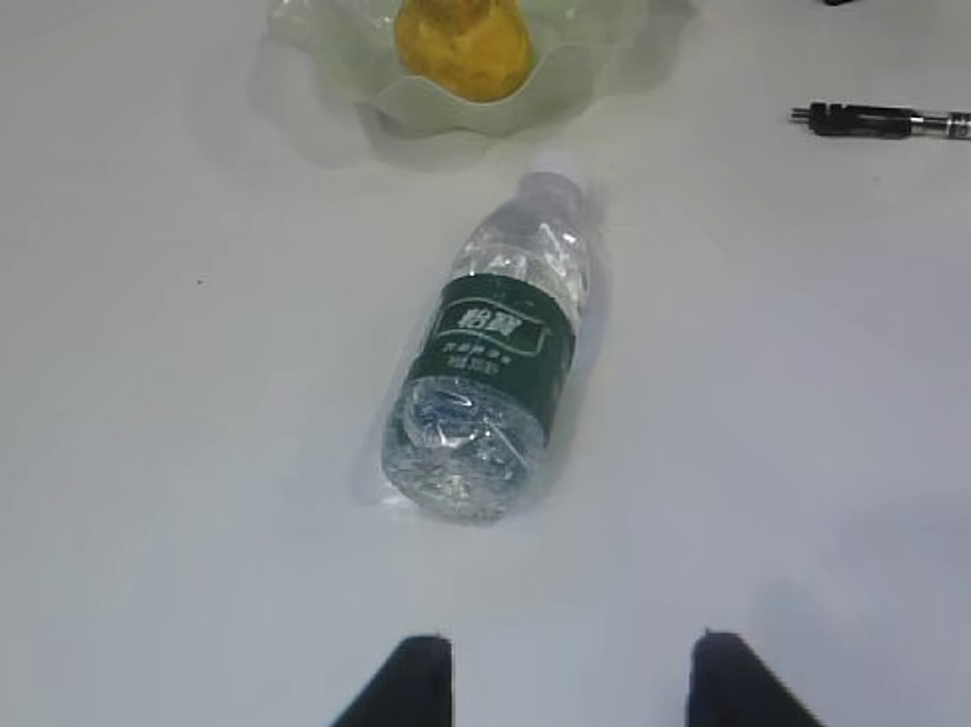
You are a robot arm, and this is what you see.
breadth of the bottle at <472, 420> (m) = 0.058
